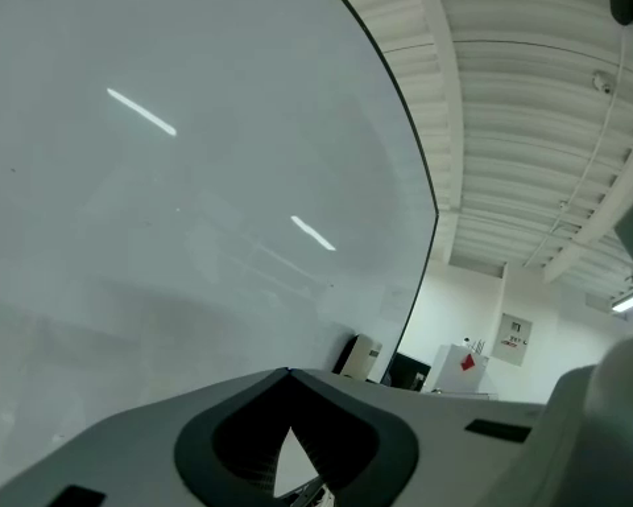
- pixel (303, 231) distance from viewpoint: 0.21m
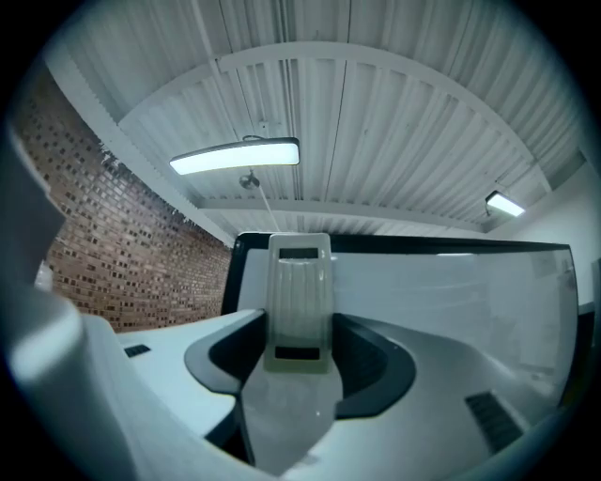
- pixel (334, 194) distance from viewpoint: 1.92m
